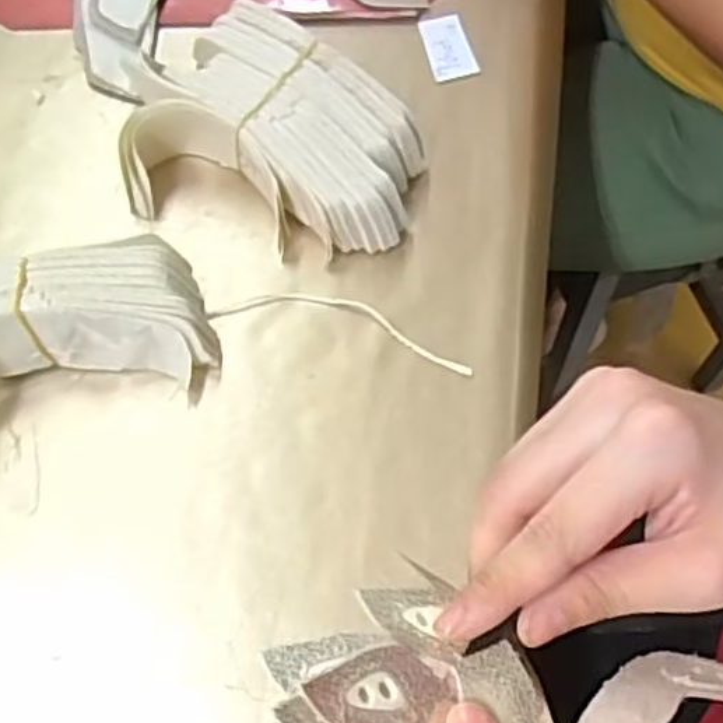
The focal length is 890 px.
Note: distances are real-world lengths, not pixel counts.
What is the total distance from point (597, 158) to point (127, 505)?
43.4cm

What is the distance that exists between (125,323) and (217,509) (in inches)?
4.11

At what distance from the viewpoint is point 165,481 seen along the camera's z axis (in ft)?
1.47

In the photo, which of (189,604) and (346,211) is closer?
(189,604)

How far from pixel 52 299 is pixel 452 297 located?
8.26 inches

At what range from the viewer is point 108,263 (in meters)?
0.46

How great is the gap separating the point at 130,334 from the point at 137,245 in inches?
1.92

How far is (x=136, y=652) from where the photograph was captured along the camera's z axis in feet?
1.37

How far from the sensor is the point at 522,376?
18.93 inches

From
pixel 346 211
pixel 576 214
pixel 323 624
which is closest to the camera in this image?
pixel 323 624

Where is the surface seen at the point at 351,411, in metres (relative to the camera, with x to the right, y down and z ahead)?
(-0.005, 0.026, 0.462)

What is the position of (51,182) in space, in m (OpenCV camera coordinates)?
(-0.185, -0.106, 0.528)

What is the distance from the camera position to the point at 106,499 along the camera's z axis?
1.465 ft

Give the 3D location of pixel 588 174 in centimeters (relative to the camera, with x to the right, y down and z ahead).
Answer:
(18.2, -15.0, 71.7)

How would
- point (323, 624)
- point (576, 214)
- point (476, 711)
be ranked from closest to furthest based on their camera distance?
point (476, 711) → point (323, 624) → point (576, 214)

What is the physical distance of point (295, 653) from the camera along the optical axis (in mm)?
254

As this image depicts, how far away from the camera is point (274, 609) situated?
422mm

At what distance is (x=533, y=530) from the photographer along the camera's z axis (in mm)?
256

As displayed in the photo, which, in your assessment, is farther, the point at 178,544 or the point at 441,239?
the point at 441,239

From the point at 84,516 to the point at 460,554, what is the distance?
0.612ft

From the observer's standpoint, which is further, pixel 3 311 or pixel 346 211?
pixel 346 211

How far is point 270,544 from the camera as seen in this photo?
43.3 cm

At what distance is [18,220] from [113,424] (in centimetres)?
14.5
